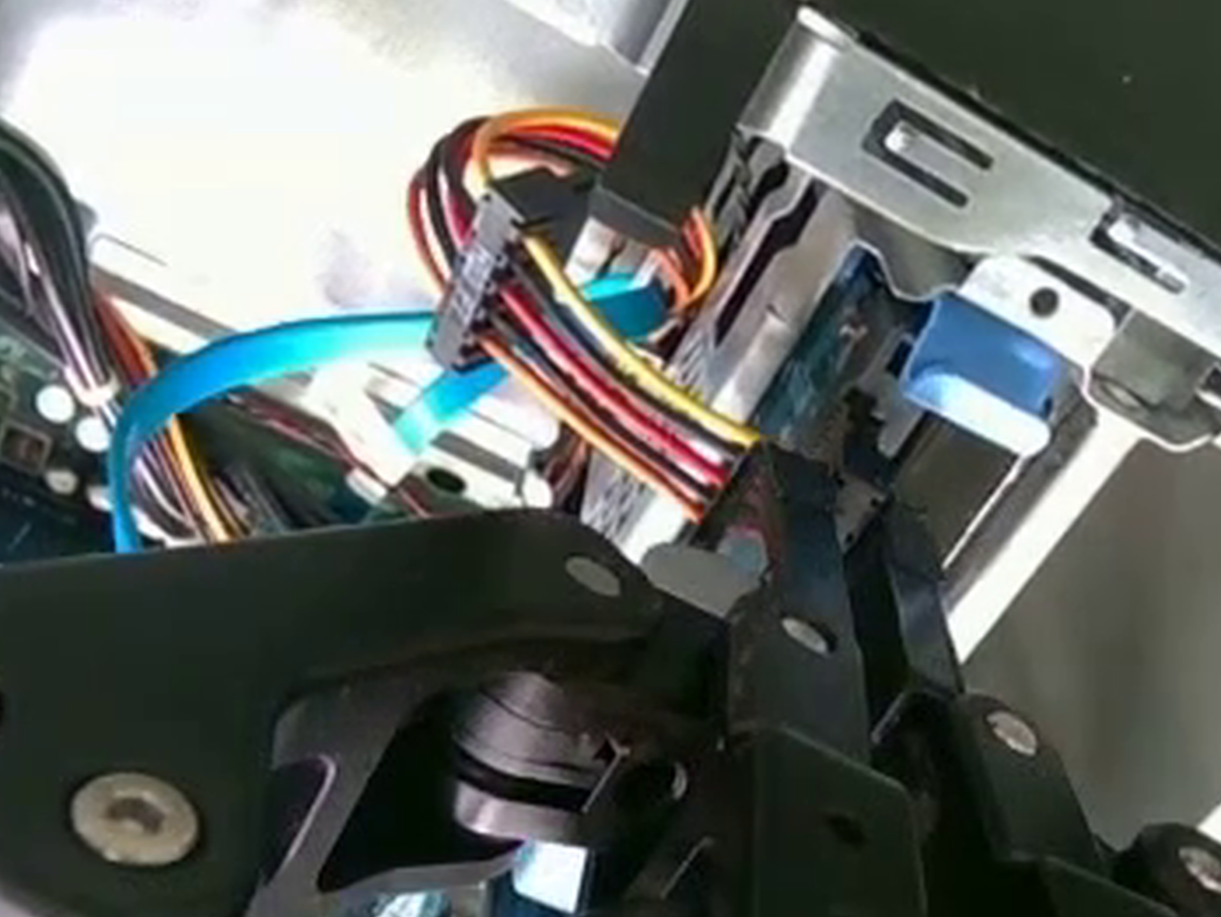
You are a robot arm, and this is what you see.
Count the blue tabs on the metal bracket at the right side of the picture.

There is one blue tab on the bracket.

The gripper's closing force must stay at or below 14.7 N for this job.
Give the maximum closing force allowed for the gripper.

14.7 N

what depth is the cage located at (1187, 288) at
Reply in plain English.

In camera coordinates, the cage located at (1187, 288) has a depth of 5.3in.

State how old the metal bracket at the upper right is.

The photo doesn't show how old the metal bracket is, so I can't tell.

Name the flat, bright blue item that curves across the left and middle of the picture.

It is a flat blue cable.

